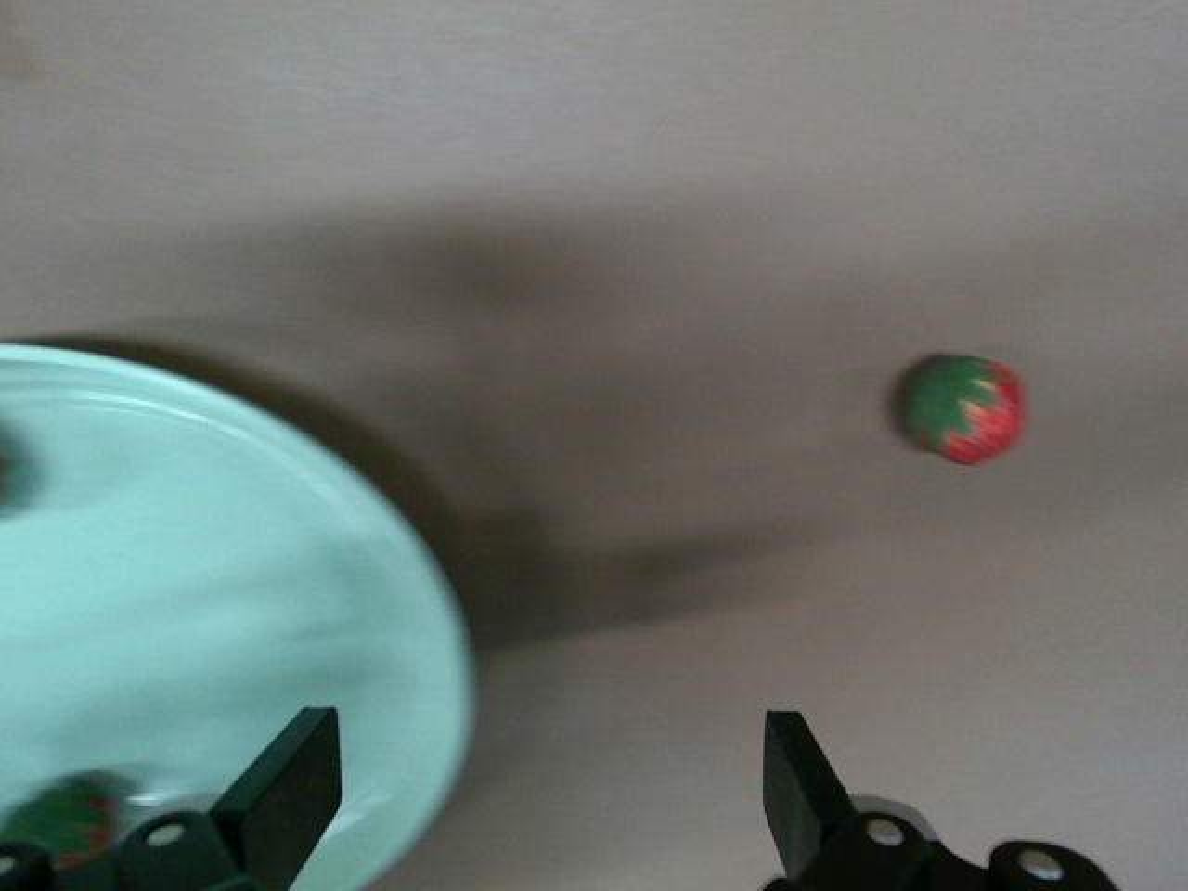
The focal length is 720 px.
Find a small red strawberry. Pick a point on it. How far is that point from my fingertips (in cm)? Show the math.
Where the fingertips would meet: at (554, 725), depth ~ 16.4 cm
Small red strawberry: at (966, 407), depth ~ 21.3 cm
Ahead = object depth - fingertip depth = 21.3 - 16.4 = 4.9 cm
Right of the fingertips ~ 11.9 cm
Down from the fingertips ~ -7.6 cm
Distance = sqrt(ahead**2 + right**2 + down**2) = sqrt(4.9**2 + 11.9**2 + (-7.6)**2) = 14.9 cm
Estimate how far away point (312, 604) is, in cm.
21.2
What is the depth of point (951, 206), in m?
0.20
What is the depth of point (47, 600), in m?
0.20
